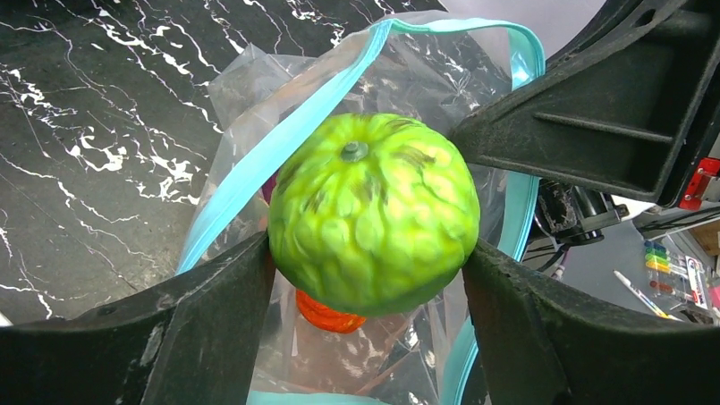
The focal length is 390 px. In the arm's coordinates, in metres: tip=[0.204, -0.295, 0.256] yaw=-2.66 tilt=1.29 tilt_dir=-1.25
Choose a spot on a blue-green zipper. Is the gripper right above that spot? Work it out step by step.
Blue-green zipper: at (286, 132)
Going straight down, the gripper lands at: (367, 242)
Offset right in the picture ~ -0.042 m
Offset up in the picture ~ 0.024 m
Picture right, in the arm's axes = (cos(yaw), sin(yaw)) = (cos(-2.66), sin(-2.66)) = (-0.886, -0.463)
Picture up, in the arm's axes = (-sin(yaw), cos(yaw)) = (0.463, -0.886)
Move = offset right * picture right + offset up * picture up = -0.042 * (-0.886, -0.463) + 0.024 * (0.463, -0.886) = (0.048, -0.002) m
Target = tip + move = (0.204, -0.295) + (0.048, -0.002) = (0.252, -0.297) m
Distance to move = sqrt(0.048**2 + (-0.002)**2) = 0.048 m
Lined up (within 0.02 m)? 0.048 >= 0.02, so no
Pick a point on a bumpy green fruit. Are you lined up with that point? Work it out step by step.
Bumpy green fruit: at (374, 213)
Going straight down, the gripper lands at: (367, 242)
Offset right in the picture ~ -0.020 m
Offset up in the picture ~ -0.004 m
Picture right, in the arm's axes = (cos(yaw), sin(yaw)) = (cos(-2.66), sin(-2.66)) = (-0.886, -0.463)
Picture up, in the arm's axes = (-sin(yaw), cos(yaw)) = (0.463, -0.886)
Move = offset right * picture right + offset up * picture up = -0.020 * (-0.886, -0.463) + (-0.004) * (0.463, -0.886) = (0.016, 0.013) m
Target = tip + move = (0.204, -0.295) + (0.016, 0.013) = (0.220, -0.282) m
Distance to move = sqrt(0.016**2 + 0.013**2) = 0.021 m
Lined up (within 0.02 m)? 0.021 >= 0.02, so no
